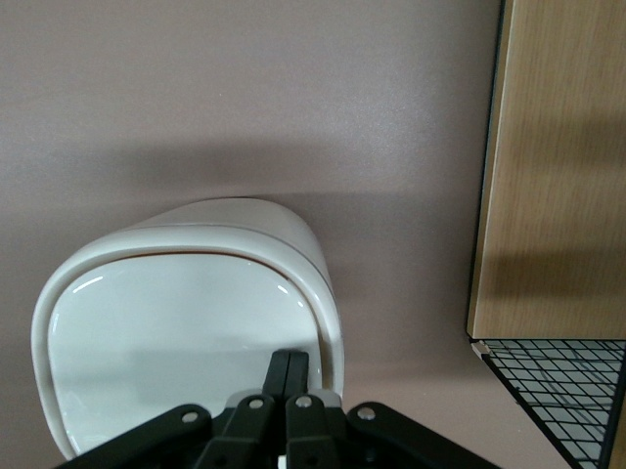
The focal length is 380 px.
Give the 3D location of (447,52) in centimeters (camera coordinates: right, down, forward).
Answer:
(8.9, -12.5, 25.6)

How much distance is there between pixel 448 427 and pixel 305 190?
0.795 feet

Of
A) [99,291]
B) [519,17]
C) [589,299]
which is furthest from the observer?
[589,299]

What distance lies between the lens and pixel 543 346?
29.1 centimetres

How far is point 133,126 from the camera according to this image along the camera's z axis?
0.863 ft

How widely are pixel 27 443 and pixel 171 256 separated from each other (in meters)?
0.314

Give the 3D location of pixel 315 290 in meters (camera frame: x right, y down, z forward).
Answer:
(-0.001, 0.022, 0.152)

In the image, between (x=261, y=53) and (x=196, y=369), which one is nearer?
(x=196, y=369)

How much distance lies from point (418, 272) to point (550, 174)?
115 mm

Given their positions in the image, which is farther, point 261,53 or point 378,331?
point 378,331

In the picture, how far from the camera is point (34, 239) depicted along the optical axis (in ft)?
0.920

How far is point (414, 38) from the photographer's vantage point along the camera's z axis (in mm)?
253

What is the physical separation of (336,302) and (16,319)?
0.833 feet

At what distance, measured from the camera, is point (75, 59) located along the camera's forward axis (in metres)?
0.252

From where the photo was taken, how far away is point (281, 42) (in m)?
0.252

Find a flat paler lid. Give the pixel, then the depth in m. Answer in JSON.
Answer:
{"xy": [176, 342], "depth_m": 0.153}

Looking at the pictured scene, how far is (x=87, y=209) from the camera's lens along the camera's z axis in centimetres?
27.6

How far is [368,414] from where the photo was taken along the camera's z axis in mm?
102
